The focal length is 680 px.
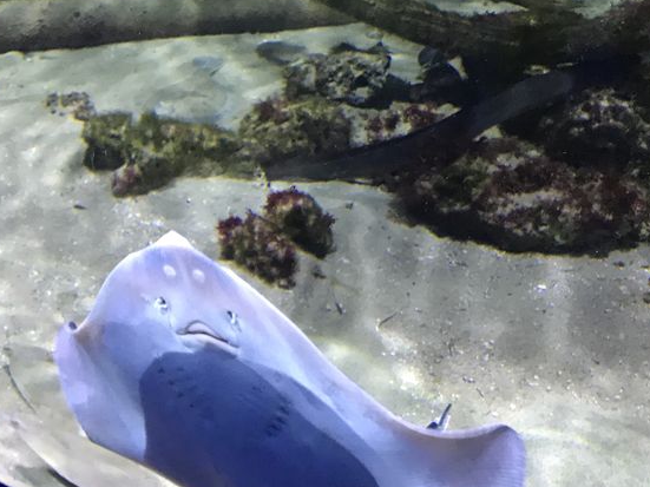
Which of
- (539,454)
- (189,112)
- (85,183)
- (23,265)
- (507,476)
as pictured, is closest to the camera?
(507,476)

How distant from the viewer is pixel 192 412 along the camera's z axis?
5.18ft

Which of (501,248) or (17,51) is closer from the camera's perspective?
(501,248)

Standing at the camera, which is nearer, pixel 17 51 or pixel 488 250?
pixel 488 250

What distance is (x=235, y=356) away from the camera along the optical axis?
1.46m

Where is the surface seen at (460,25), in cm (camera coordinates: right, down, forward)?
(115, -185, 557)

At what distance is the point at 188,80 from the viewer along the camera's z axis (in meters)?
6.29

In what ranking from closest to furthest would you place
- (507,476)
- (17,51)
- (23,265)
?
(507,476) < (23,265) < (17,51)

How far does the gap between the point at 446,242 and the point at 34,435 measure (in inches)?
127

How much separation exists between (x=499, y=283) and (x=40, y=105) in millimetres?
4071

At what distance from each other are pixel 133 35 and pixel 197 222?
3602mm

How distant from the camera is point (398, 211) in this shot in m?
5.09

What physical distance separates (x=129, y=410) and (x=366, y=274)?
290cm

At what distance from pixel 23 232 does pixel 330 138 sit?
94.1 inches

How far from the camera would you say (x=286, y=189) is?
4.91m

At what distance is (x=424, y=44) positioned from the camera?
581 cm

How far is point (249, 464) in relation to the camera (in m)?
1.62

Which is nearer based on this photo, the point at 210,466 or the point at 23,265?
the point at 210,466

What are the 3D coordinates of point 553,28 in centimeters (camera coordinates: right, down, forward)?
(183, -172, 524)

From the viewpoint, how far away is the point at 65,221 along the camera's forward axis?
445cm

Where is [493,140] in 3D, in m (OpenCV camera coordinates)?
(1.34, -0.82, 5.30)

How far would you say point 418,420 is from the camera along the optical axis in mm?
3386

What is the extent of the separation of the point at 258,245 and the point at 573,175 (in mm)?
2407
